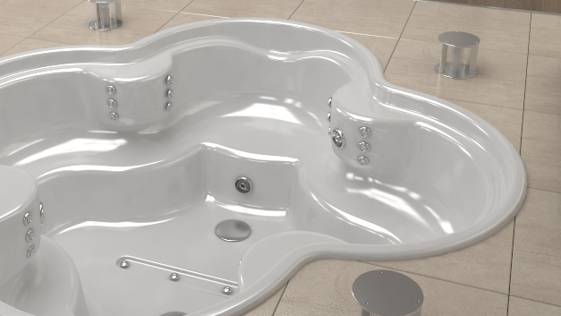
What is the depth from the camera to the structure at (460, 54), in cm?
298.3
